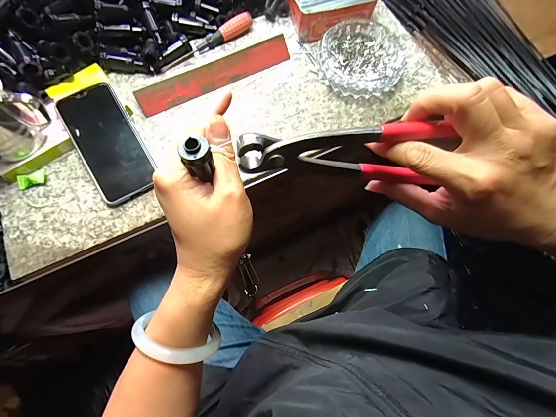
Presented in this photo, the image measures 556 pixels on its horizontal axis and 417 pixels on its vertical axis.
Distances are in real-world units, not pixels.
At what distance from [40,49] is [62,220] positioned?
0.263 meters

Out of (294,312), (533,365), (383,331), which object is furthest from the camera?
(294,312)

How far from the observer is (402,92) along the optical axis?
1.404ft

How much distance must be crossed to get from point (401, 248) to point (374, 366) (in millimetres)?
305

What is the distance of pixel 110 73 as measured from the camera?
1.441 feet

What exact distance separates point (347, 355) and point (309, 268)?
0.893 m

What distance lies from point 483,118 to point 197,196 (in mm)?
176

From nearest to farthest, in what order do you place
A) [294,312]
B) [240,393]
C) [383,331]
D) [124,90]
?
1. [383,331]
2. [240,393]
3. [124,90]
4. [294,312]

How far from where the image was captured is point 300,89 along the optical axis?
43.0 cm

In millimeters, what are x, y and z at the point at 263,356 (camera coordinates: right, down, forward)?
(-19, 199, 386)

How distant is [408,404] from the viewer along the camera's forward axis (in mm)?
211

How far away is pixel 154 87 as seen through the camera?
405 millimetres

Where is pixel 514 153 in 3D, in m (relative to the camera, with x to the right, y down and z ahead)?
(0.140, -0.033, 0.171)

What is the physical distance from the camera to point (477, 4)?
1.579 feet

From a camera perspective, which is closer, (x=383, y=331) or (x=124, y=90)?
(x=383, y=331)

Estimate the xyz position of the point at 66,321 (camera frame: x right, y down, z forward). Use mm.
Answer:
(-501, 268, 684)

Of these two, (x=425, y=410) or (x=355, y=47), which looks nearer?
(x=425, y=410)

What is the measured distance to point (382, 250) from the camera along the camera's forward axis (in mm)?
555

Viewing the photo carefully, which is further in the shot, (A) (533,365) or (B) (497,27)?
(B) (497,27)

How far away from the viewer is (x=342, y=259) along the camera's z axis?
44.86 inches

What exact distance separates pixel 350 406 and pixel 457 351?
0.099 metres

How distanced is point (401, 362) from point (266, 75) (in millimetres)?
406

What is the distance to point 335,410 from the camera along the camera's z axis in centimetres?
21.0
